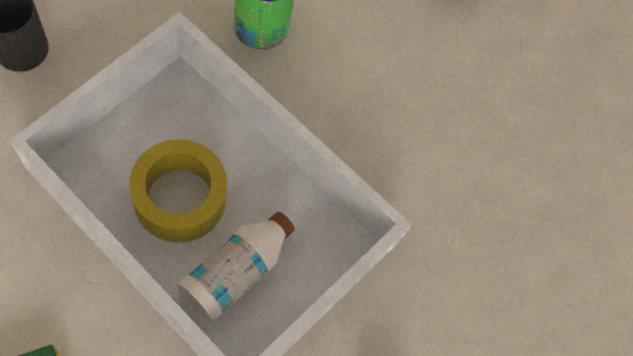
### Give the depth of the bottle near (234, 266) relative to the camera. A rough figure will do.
780 mm

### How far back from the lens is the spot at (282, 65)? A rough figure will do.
961 mm

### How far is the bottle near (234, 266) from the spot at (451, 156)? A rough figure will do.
325 mm

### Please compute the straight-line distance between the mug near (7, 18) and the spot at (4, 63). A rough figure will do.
61 mm

